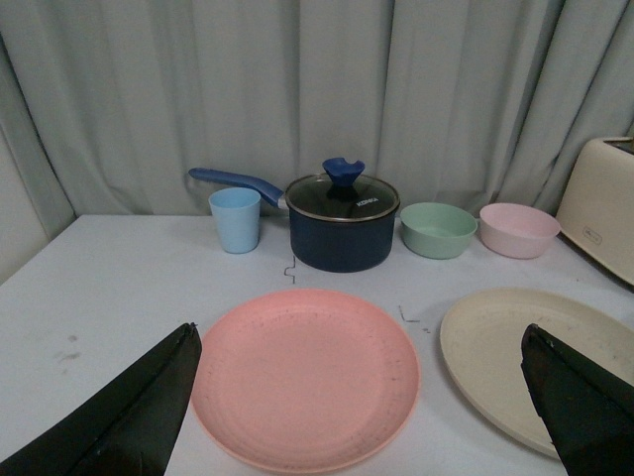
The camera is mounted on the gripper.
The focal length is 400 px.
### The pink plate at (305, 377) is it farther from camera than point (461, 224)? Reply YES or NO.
NO

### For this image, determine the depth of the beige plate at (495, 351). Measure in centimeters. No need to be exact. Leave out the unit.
44

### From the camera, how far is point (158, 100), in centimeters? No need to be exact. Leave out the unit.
57

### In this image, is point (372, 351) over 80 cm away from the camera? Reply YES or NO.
NO

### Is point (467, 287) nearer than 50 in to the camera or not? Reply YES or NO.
YES

